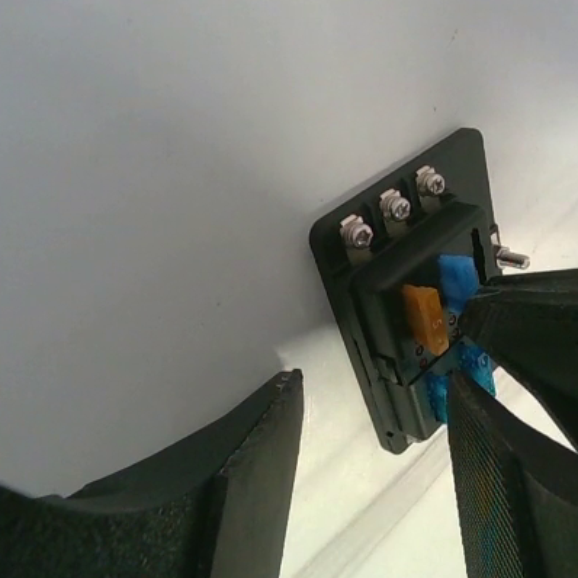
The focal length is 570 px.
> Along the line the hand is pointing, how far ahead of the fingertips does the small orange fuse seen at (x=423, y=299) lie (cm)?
1.2 centimeters from the fingertips.
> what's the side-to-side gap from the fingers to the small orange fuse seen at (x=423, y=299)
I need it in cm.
1.9 centimeters right.
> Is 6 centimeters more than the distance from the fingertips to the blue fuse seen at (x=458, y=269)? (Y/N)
Y
